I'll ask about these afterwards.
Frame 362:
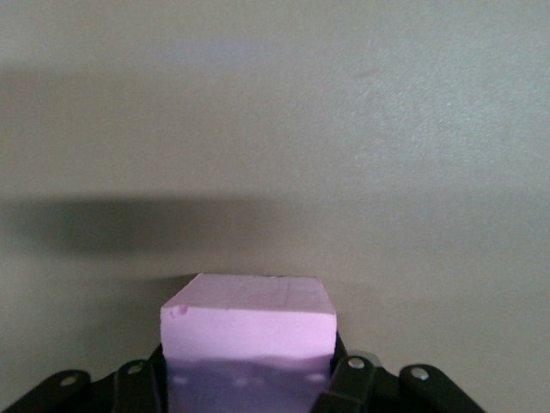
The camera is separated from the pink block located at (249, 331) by 11.4 centimetres.
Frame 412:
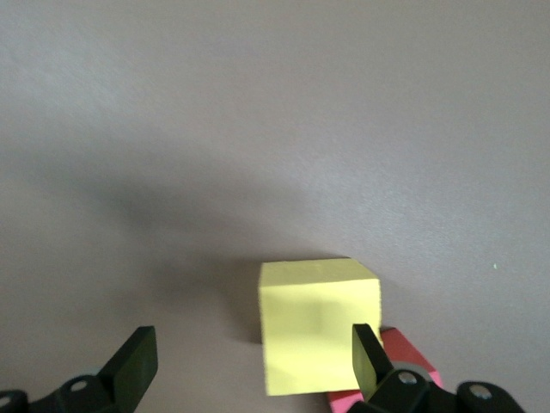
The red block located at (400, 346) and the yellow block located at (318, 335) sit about 6.8 centimetres from each other.
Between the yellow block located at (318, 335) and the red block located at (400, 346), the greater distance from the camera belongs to the red block.
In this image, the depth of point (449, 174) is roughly 22.4 centimetres.
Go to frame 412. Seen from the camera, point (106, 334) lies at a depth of 22.6 centimetres.
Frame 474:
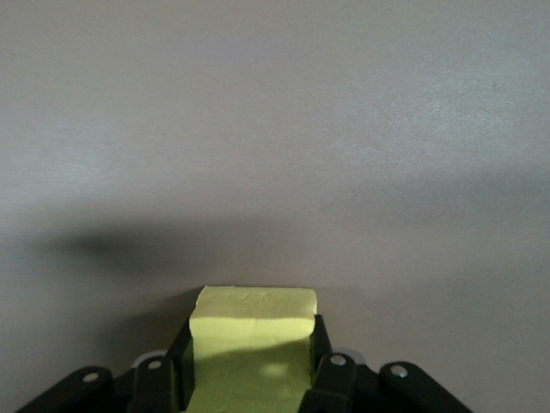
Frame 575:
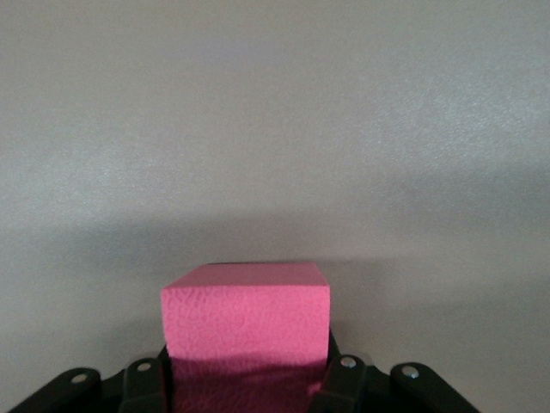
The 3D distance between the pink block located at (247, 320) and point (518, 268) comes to 13.5 centimetres.
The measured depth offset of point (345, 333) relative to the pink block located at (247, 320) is 5.3 centimetres.
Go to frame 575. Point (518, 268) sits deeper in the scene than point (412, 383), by 6.0 centimetres.
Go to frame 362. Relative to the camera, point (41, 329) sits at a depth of 17.9 centimetres.
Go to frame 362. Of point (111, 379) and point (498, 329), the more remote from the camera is point (498, 329).
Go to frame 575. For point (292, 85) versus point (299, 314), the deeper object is point (292, 85).
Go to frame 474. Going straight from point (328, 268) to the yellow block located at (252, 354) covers 7.2 centimetres.
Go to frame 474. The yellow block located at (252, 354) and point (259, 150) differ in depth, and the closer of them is the yellow block located at (252, 354).
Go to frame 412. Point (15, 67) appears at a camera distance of 21.9 centimetres.
